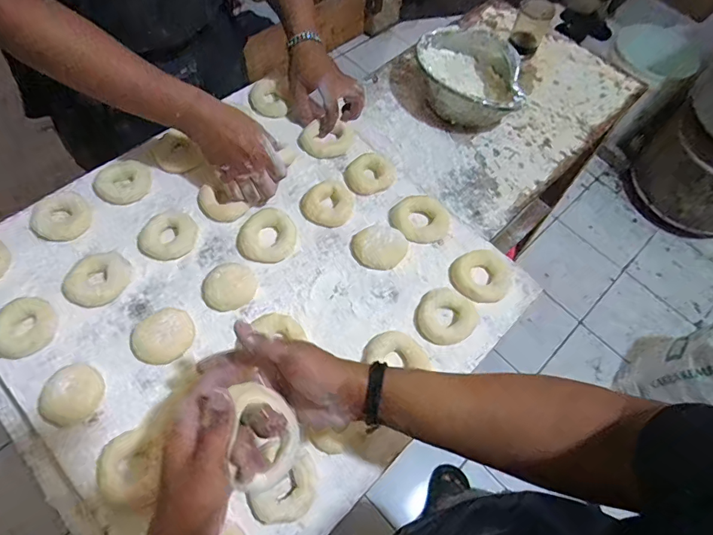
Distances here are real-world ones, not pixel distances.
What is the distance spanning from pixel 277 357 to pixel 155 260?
0.993 ft

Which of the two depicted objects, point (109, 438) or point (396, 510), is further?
point (396, 510)

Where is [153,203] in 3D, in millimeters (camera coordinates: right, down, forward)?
(-288, -91, 640)

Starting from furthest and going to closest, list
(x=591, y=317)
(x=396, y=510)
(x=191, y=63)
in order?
(x=591, y=317) > (x=396, y=510) > (x=191, y=63)

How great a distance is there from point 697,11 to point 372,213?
8.102 feet

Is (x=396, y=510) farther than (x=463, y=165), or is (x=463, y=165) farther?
(x=396, y=510)

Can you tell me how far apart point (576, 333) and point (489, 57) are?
1.026 m

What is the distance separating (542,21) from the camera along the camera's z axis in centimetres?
86.3

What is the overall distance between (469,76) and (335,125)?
0.302 meters

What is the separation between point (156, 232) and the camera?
60.6 centimetres

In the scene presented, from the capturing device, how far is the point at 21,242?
1.936 ft

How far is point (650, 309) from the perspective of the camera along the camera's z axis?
1549 millimetres

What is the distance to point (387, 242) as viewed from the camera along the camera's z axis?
0.615 metres

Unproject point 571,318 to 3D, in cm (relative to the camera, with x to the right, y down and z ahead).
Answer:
(71.4, 17.0, 150.0)

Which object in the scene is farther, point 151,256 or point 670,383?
point 670,383

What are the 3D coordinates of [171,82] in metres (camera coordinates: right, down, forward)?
(-0.223, -0.223, 0.544)

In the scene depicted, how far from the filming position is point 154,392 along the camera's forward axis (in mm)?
517

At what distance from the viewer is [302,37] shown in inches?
27.10

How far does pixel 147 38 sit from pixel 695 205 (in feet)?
6.612

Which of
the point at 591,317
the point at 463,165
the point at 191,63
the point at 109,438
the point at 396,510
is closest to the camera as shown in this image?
the point at 109,438

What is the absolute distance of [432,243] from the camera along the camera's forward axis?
2.120 ft

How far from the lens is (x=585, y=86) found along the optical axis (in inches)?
34.77

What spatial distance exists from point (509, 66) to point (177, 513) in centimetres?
80.4
